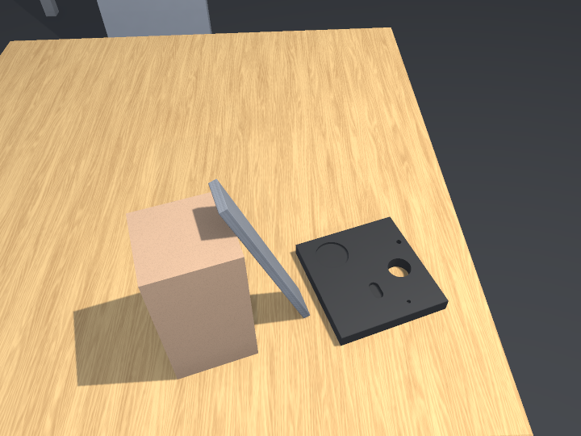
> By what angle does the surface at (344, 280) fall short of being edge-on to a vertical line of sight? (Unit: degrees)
90
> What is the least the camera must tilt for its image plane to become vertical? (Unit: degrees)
47
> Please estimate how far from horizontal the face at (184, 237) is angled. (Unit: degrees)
0
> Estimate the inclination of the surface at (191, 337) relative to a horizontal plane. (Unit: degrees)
90
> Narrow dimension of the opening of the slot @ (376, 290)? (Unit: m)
0.014
